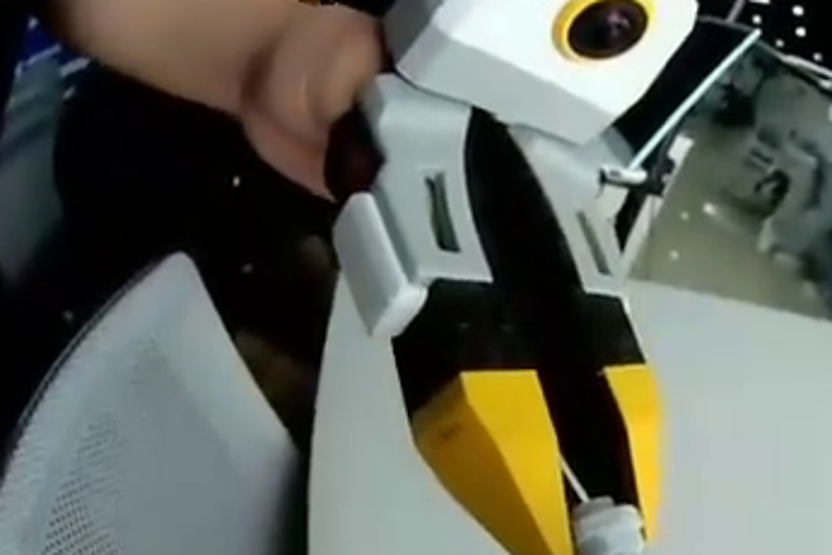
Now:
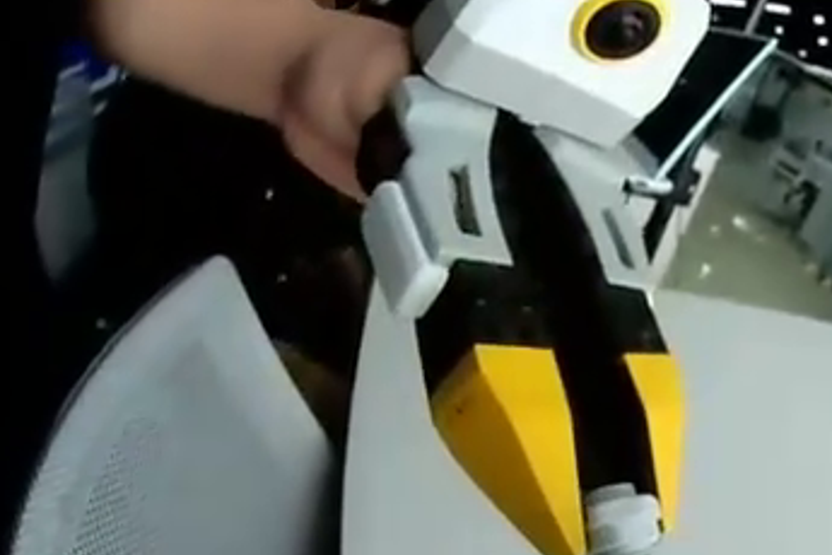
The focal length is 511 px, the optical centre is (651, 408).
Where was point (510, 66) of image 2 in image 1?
[488, 64]
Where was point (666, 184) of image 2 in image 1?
[640, 174]
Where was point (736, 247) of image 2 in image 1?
[706, 234]
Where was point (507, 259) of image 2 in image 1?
[487, 275]
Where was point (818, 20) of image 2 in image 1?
[797, 11]
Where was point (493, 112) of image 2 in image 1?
[467, 111]
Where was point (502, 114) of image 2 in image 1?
[476, 113]
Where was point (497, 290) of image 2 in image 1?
[478, 310]
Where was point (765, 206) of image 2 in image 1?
[736, 194]
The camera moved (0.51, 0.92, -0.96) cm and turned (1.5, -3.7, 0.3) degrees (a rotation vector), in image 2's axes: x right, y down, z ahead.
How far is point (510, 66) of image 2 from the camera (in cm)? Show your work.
In image 1: (488, 64)
Lens distortion: too large to triangulate
Estimated depth ≈ 11.2 cm
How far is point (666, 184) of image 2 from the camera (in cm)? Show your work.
In image 1: (640, 174)
Lens distortion: too large to triangulate
Estimated depth ≈ 61.1 cm
